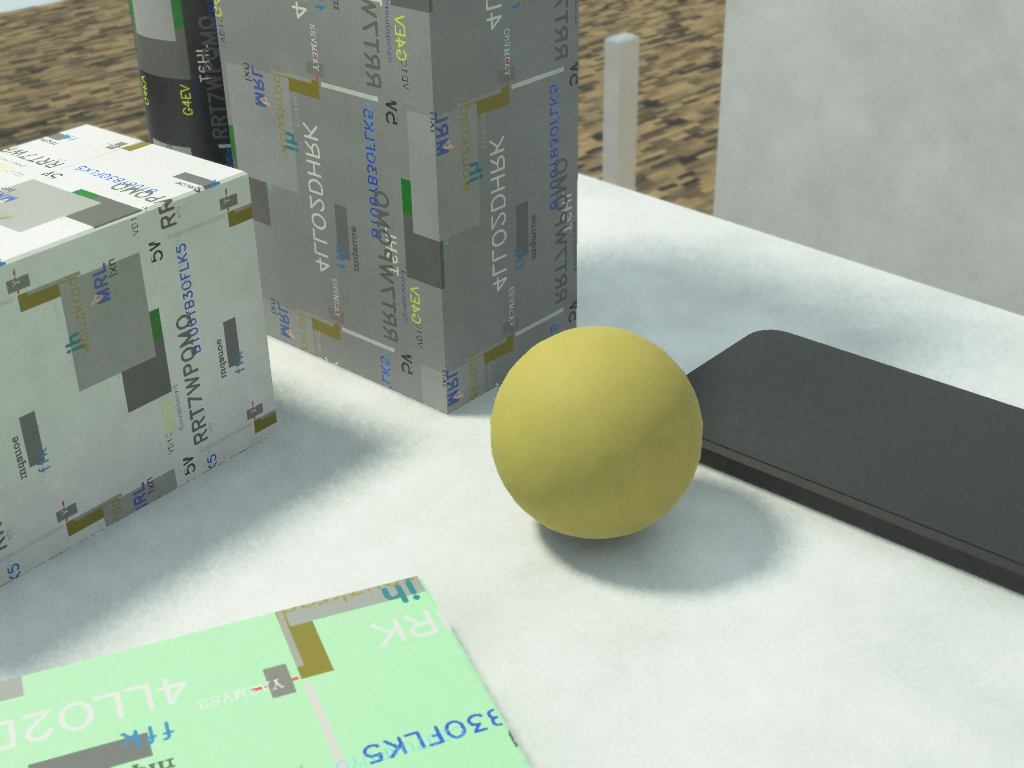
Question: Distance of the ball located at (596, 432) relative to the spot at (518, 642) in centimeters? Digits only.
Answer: 5.2

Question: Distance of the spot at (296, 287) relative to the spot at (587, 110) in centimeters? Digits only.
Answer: 334.3

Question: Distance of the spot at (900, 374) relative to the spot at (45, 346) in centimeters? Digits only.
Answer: 24.5

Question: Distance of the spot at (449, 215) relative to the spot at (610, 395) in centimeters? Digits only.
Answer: 8.8

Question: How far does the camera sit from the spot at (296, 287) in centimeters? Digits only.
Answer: 43.5

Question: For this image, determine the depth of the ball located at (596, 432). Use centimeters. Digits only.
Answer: 31.9

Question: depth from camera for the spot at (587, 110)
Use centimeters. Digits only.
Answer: 369.0

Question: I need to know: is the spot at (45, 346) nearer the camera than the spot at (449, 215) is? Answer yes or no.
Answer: Yes.

